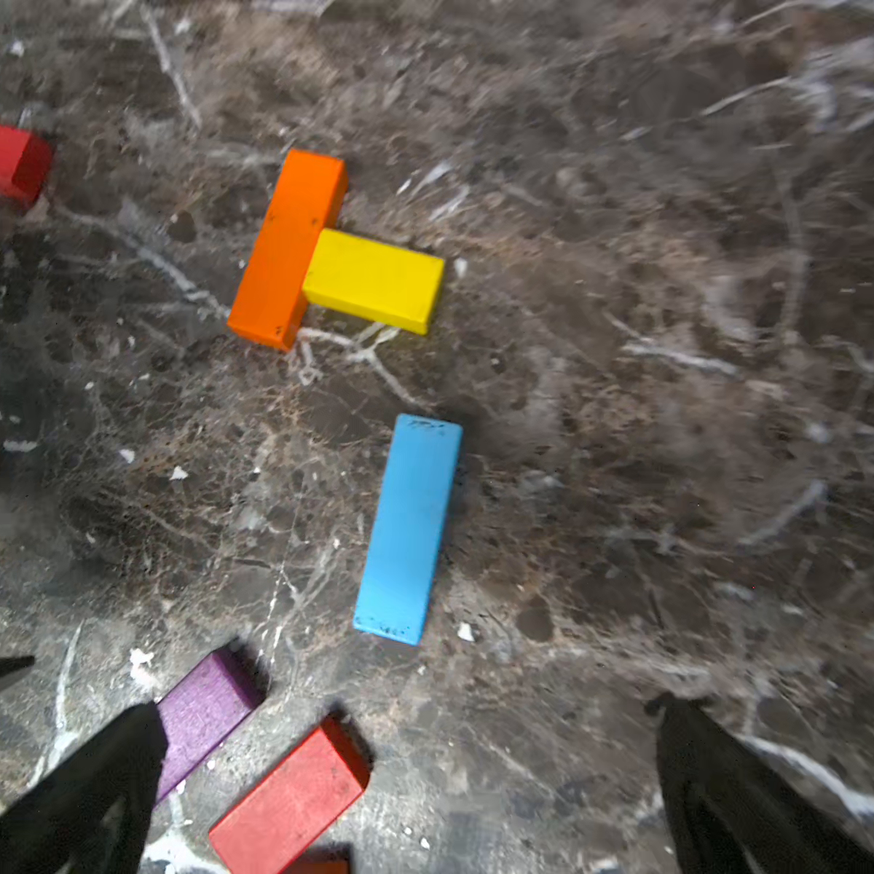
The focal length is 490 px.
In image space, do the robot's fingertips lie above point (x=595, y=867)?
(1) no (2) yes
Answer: (2) yes
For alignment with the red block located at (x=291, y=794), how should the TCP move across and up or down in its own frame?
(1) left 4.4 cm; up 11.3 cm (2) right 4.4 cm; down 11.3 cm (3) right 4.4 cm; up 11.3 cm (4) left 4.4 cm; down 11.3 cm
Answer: (4) left 4.4 cm; down 11.3 cm
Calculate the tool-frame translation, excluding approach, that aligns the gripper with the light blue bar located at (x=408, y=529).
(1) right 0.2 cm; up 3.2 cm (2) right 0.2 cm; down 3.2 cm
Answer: (2) right 0.2 cm; down 3.2 cm
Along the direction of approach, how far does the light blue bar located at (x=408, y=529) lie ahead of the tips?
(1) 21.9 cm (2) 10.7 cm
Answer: (2) 10.7 cm
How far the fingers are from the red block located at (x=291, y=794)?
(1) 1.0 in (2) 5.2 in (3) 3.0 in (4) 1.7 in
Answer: (2) 5.2 in
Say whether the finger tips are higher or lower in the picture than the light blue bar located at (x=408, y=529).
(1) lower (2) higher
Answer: (1) lower
